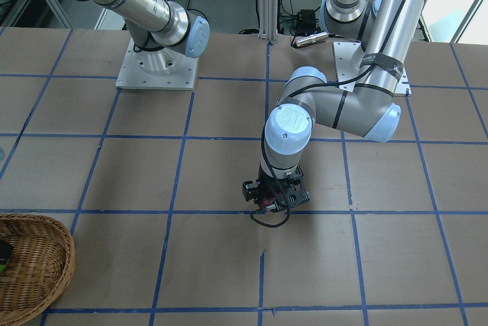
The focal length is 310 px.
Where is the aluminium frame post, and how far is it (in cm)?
(268, 9), 108.9 cm
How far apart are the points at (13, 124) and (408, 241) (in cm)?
120.0
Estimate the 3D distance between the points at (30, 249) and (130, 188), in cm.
25.9
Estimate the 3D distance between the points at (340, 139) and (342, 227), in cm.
28.7
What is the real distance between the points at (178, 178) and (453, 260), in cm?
77.5
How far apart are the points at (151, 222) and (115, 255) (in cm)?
11.0
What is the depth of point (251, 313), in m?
0.73
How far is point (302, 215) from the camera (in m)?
0.85
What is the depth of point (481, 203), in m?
0.90
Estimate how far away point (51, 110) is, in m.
0.99
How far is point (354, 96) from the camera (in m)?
0.58
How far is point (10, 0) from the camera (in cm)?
230.0
